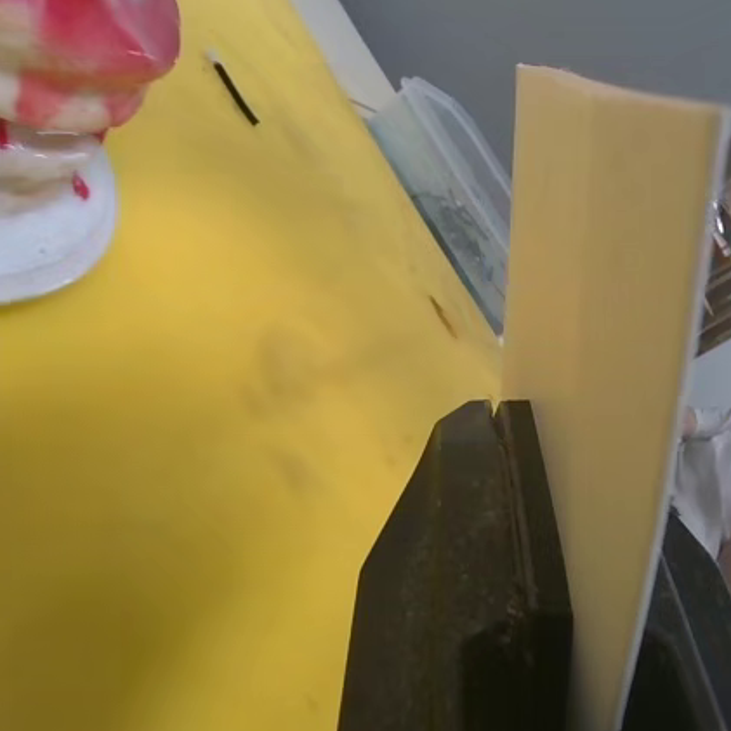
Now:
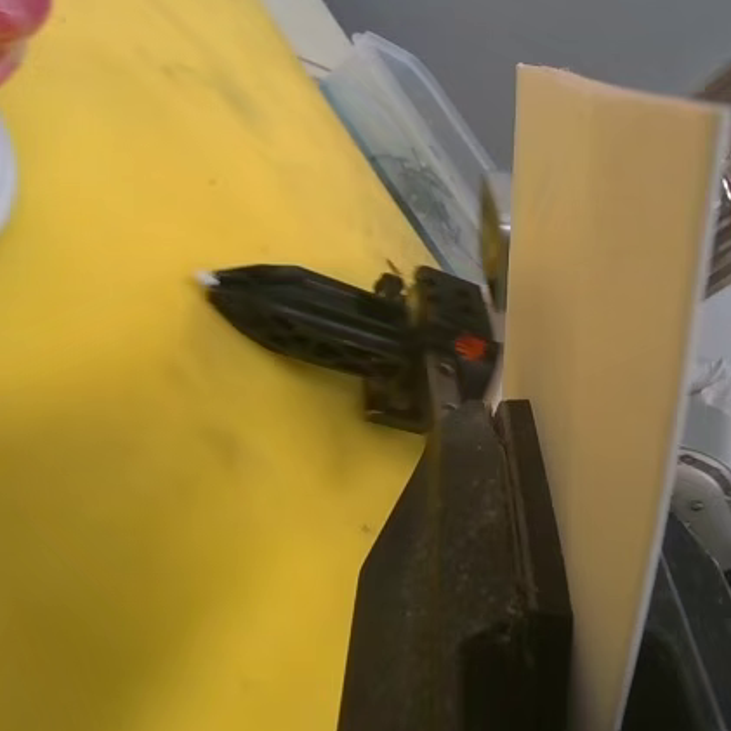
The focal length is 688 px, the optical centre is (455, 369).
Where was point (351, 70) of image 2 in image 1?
[396, 112]
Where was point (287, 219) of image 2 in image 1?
[342, 253]
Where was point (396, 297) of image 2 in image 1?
moved
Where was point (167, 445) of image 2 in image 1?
[246, 466]
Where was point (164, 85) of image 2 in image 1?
[235, 122]
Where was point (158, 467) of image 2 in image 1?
[239, 487]
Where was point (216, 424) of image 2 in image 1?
[287, 448]
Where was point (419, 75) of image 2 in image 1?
[459, 120]
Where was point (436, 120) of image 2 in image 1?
[472, 163]
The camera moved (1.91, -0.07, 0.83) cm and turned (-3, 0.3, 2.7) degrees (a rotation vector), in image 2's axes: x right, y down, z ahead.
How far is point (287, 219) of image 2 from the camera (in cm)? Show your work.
Match in image 1: (342, 253)
Lens distortion: small
Corrected for the turn = (342, 253) rotated by (3, -0.3, -2.7) degrees = (331, 221)
Shift in x = 331 − 287 = 44 px
Pixels from centre = 331 − 455 = -124 px
Depth = (focal length × move right − pixels from centre × move ahead) / shift = (688 × 1.91 − (-124) × 0.83) / 44 = (1314.08 − (-102.92)) / 44 = 1417 / 44 = 32.2 cm
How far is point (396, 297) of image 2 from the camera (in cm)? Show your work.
Match in image 1: it moved, so can't triangulate
Depth by eye ≈ 27.8 cm
